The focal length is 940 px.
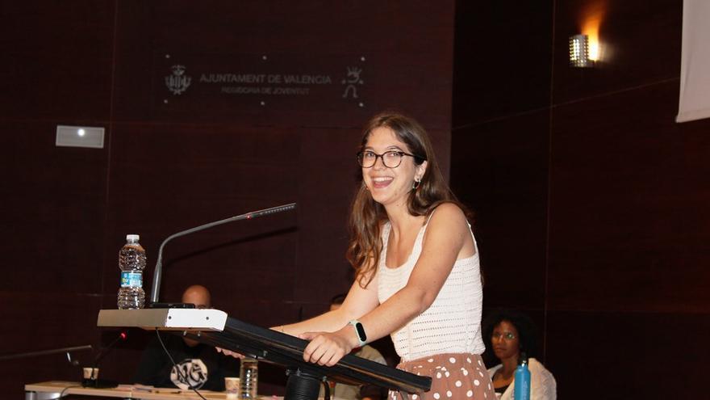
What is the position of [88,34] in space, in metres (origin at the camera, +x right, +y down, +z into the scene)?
(-2.00, -1.24, 7.03)

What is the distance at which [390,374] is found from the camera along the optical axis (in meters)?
1.91

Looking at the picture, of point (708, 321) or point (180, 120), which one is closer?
point (708, 321)

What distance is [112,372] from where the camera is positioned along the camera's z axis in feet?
22.3

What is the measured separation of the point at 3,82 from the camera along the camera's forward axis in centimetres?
700

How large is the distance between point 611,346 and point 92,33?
4383mm

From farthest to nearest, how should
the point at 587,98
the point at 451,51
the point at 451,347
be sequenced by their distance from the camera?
1. the point at 451,51
2. the point at 587,98
3. the point at 451,347

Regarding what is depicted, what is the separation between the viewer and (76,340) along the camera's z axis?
6.84 meters

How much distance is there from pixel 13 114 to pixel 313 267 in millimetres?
2504

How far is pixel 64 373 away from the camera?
6.83 m

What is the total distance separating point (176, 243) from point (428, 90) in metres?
2.16

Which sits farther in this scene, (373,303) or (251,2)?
(251,2)

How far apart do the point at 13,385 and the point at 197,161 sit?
211 centimetres

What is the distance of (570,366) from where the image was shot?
17.5 feet

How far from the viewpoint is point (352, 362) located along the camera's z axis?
1.85 meters

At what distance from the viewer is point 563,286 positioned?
17.8ft

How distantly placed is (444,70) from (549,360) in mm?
2390

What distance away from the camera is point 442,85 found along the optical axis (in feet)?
22.5

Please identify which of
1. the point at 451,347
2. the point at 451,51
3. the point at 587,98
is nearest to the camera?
the point at 451,347

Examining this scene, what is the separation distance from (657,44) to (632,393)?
1814 mm

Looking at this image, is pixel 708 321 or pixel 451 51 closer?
pixel 708 321

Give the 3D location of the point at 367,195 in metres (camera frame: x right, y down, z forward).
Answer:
(0.04, -0.01, 2.68)

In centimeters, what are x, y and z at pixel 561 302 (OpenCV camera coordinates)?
(120, 59, 543)
